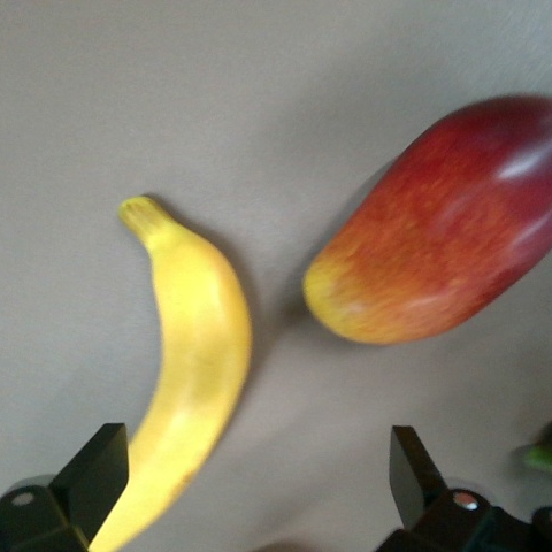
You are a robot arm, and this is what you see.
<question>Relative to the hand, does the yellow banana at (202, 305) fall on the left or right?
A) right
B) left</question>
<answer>B</answer>
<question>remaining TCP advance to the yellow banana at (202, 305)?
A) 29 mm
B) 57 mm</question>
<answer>A</answer>
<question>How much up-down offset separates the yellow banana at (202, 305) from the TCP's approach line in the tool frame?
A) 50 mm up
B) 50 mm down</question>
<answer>A</answer>
